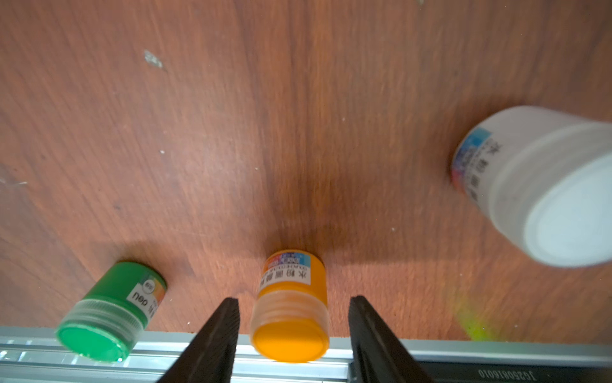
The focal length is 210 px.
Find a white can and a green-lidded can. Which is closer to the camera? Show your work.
White can: pixel (532, 165), depth ≈ 5.3 cm
Green-lidded can: pixel (100, 329), depth ≈ 9.4 cm
Compare the depths: 5.3 < 9.4
Answer: white can
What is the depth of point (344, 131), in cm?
7.6
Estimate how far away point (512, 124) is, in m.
0.063
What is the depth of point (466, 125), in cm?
7.3
